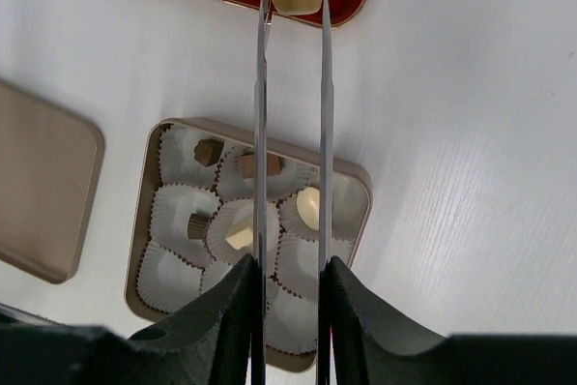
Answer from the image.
1. sideways offset the red tray at x=352, y=1 vs gripper
0.043 m to the right, approximately.
2. From the jaws, how far left or right is the tweezers at x=329, y=98?
Best guess: 0.027 m to the right.
3. what's the forward distance to the tweezers at x=329, y=98 from the fingertips along the tool axis
Something like 0.197 m.
